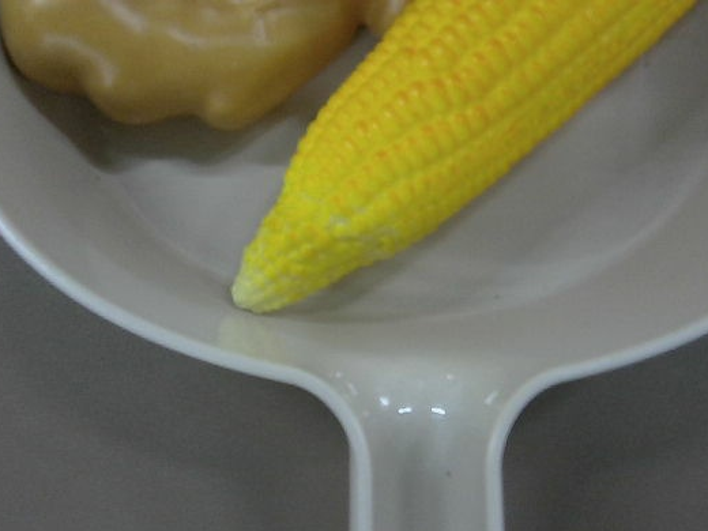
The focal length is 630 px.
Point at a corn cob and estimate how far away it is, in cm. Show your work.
Position in the image: (469, 81)
Opposite edges: (375, 47), (492, 183)
Size in pixels = √((492 - 375)² + (183 - 47)²) = 179 px
Physical size ≈ 4.8 cm
Distance from the camera = focal length × physical size / size in pixels = 630 × 4.8 / 179 = 16.9 cm
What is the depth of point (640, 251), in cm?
19.7
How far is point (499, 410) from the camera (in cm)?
14.7
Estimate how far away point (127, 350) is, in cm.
18.5
